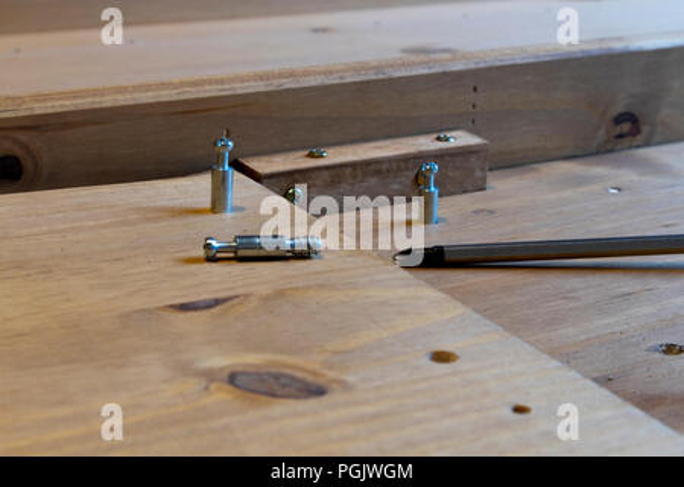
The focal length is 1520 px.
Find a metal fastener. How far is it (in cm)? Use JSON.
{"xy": [262, 247], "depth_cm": 52.6}
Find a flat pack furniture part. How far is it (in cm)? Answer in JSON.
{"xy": [374, 166], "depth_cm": 66.7}
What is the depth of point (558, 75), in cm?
72.6
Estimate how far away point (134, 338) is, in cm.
47.5
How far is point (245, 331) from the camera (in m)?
0.480
